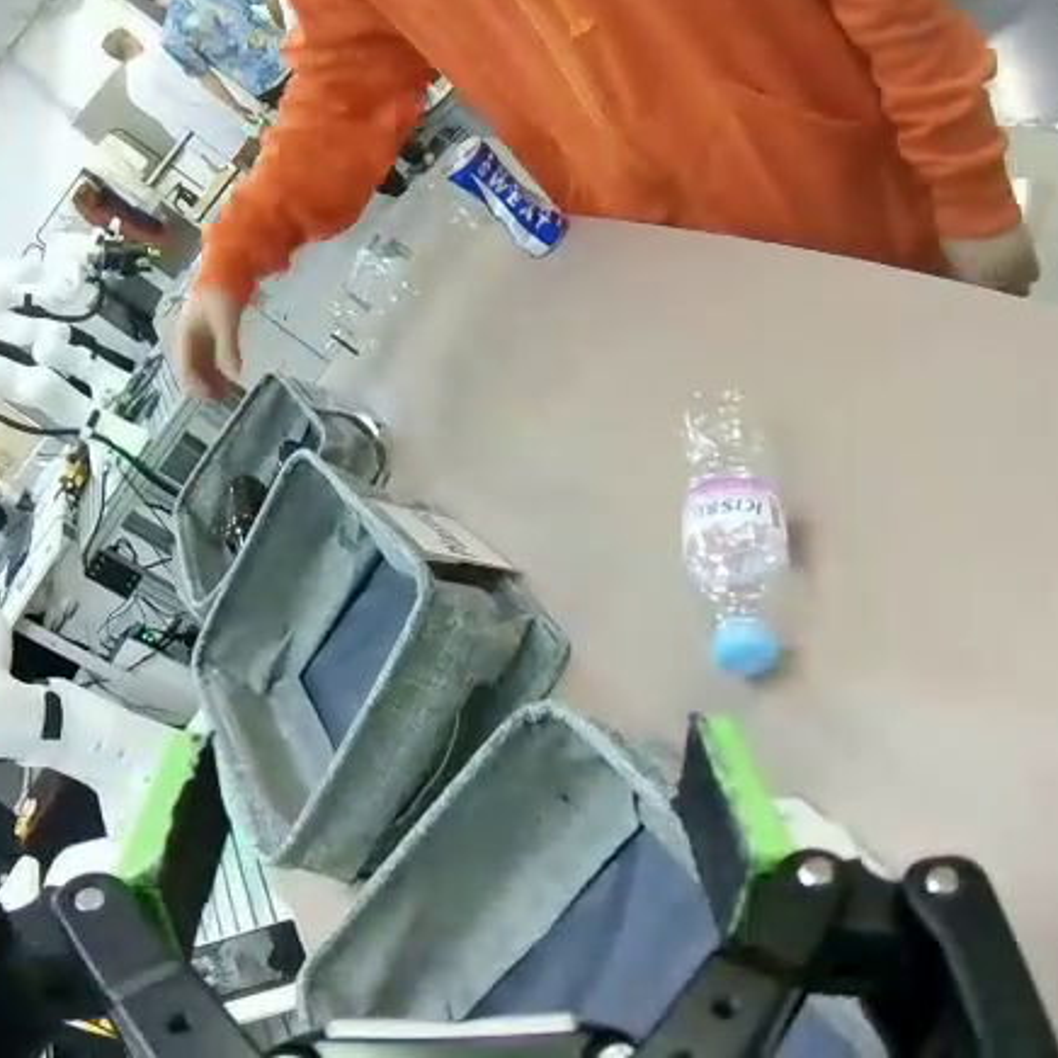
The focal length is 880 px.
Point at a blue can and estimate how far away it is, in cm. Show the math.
Location: (479, 173)
Edge pixels: (458, 152), (557, 244)
Size in pixels = √((557 − 458)² + (244 − 152)²) = 135 px
True size ≈ 13.3 cm
Depth = focal length × true size / size in pixels = 880 × 13.3 / 135 = 86.7 cm
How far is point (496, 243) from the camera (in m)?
0.943
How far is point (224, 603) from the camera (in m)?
0.732
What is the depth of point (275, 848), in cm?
52.2
